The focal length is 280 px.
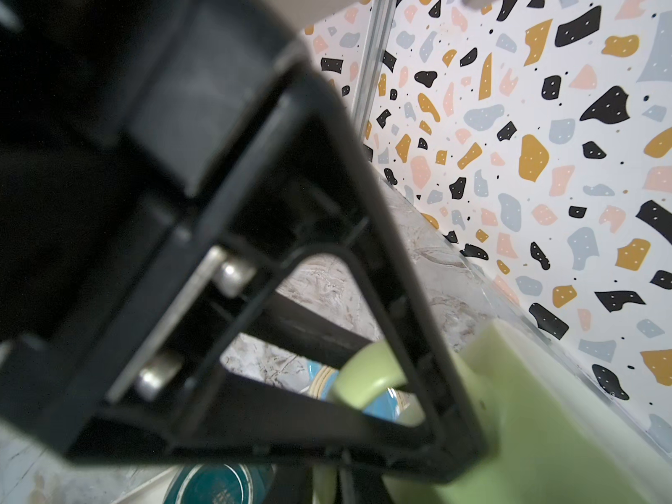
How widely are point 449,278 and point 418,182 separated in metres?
0.216

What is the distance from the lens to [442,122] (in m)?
0.528

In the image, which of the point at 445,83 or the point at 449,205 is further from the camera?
the point at 449,205

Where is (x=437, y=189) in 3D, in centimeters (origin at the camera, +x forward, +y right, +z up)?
(57.8, 20.5, 11.8)

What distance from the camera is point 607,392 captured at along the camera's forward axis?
16.88 inches

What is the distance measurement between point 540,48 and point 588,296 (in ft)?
1.075

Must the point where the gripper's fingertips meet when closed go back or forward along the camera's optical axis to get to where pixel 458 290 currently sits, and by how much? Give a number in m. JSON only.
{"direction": "forward", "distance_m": 0.387}

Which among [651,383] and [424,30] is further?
[424,30]

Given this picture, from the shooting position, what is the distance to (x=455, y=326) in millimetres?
433

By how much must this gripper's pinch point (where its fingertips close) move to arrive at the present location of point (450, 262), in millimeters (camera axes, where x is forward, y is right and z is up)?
(425, 210, 32)

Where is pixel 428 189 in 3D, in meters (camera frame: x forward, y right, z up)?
(0.595, 0.192, 0.122)

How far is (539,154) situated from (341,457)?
493mm

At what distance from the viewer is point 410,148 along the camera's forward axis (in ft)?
1.987

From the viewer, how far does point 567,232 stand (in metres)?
0.418

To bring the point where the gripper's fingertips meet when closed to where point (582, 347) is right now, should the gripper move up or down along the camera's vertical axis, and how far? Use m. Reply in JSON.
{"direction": "down", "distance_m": 0.086}

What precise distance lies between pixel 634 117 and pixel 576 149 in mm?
58

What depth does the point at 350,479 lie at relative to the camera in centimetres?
6.1

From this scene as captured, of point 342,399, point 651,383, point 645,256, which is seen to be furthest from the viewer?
point 651,383

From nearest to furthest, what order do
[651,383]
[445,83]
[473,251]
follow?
[651,383], [445,83], [473,251]

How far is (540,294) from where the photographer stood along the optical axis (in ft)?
1.544

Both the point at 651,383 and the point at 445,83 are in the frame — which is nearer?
the point at 651,383

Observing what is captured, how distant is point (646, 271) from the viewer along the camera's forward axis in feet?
1.188

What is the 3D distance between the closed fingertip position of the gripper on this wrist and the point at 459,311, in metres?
0.413

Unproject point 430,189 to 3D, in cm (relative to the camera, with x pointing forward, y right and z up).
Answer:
(59.2, 19.4, 12.2)

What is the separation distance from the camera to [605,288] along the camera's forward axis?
40.1 centimetres
